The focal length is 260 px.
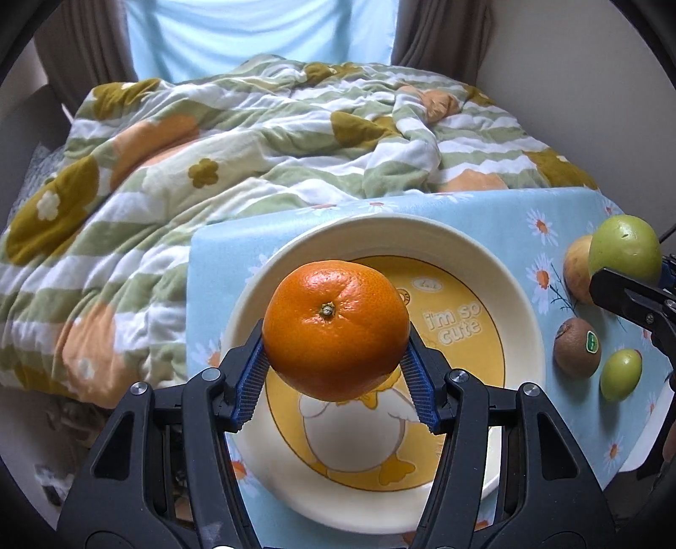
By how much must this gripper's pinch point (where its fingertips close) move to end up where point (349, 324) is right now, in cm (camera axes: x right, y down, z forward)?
(0.4, -1.4, -5.1)

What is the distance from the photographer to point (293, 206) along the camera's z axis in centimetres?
39.9

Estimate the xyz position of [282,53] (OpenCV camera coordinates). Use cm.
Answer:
(-26.1, -99.2, 95.6)

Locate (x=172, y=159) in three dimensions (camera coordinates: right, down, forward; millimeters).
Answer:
(-349, -210, 448)

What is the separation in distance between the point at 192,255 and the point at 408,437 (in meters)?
0.206

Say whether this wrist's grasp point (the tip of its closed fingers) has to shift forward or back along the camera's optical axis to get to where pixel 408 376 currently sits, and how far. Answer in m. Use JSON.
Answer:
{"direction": "back", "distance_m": 0.036}

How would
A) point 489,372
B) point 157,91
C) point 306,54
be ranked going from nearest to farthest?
point 489,372 < point 157,91 < point 306,54

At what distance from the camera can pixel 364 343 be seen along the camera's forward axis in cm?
7.8

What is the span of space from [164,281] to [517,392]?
43.9 cm

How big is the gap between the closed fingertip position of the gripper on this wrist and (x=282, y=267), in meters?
0.048

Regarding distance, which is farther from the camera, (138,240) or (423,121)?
(423,121)

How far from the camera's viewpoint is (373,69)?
32.44 inches

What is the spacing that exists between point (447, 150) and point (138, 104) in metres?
0.869

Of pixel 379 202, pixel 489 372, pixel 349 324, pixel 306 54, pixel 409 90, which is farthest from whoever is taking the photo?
pixel 306 54

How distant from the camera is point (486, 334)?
159mm

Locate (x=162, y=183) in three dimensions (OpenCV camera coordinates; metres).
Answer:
(-0.353, -0.150, 0.427)

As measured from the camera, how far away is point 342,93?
720mm

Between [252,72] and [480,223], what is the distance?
943 millimetres

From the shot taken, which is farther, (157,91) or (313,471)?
(157,91)

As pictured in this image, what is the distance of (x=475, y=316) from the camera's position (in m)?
0.166

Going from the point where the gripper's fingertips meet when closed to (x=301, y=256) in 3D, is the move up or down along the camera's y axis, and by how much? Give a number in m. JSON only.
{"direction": "up", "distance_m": 0.036}

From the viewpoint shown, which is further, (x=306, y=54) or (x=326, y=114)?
(x=306, y=54)

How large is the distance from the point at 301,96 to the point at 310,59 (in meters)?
0.553

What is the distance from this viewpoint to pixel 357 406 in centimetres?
13.5

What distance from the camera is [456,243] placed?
0.169 meters

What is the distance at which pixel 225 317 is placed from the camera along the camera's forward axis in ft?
0.546
